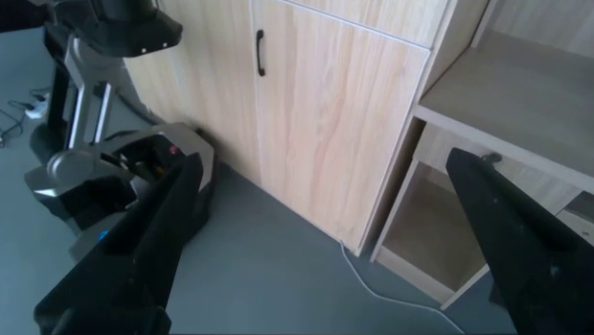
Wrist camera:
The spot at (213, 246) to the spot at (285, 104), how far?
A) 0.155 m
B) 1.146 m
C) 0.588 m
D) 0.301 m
C)

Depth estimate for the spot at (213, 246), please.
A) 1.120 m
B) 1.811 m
A)

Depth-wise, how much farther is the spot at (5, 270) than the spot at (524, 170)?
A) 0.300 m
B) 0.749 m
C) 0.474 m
C)

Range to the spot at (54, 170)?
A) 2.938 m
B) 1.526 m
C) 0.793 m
C)

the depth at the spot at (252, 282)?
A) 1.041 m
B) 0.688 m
A)

